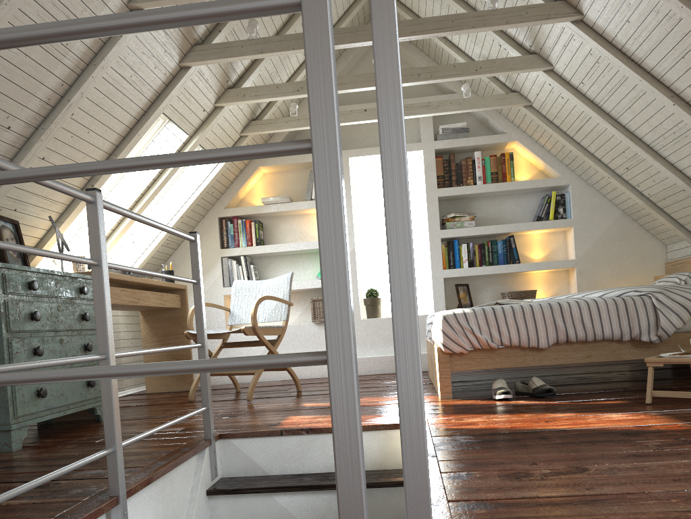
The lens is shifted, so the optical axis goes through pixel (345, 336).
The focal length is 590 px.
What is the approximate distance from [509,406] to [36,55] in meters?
2.46

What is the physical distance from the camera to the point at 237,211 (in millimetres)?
4944

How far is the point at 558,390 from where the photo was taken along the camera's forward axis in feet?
9.96

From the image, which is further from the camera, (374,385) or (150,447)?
(374,385)

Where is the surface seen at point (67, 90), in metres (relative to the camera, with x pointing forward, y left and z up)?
(2.68, 1.26, 1.11)

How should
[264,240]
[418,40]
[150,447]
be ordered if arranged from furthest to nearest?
[264,240] > [418,40] > [150,447]

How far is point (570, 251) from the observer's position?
15.8ft

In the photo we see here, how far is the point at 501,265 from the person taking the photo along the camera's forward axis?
4.75 metres

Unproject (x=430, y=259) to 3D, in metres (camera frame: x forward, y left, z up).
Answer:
(4.82, -0.69, 0.63)

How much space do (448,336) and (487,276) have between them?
7.14ft

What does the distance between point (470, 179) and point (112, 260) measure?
289cm

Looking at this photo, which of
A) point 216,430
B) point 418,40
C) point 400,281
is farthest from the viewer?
point 418,40

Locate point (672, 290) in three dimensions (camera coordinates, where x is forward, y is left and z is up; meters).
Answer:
(2.86, -1.58, 0.22)

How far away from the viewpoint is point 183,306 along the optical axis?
14.8 feet

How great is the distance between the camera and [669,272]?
436 cm

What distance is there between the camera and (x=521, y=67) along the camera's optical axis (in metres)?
3.60

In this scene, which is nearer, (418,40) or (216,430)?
(216,430)

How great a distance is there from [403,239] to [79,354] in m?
2.59

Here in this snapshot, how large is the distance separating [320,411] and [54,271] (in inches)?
55.3

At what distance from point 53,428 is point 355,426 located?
2.80 meters

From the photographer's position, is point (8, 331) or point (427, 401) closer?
point (8, 331)

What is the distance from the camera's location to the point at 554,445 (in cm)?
181

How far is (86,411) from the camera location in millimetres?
3249
